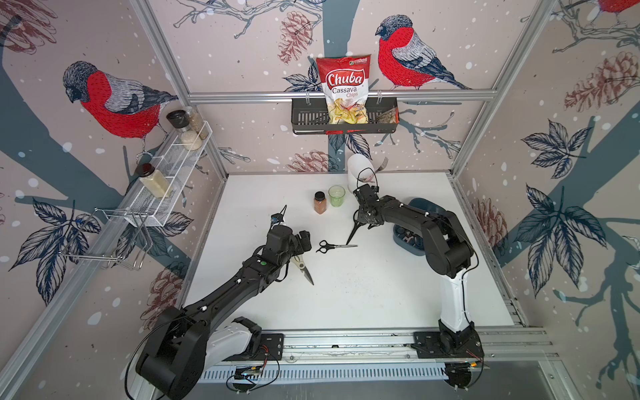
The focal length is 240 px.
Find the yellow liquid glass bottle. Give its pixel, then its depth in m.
(154, 181), 0.673 m
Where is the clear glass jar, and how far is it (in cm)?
(196, 120), 86.3 cm
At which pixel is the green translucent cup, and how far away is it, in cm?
(336, 193), 109.0 cm
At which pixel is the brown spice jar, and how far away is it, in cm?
(320, 199), 100.5 cm
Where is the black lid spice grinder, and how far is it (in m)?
(179, 120), 0.787 m
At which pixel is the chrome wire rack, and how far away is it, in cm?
(126, 239), 70.0 cm
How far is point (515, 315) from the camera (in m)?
0.82
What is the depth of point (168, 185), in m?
0.70
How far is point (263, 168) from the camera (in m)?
1.26
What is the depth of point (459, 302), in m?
0.60
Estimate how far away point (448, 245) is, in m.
0.55
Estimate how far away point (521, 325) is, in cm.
80.6
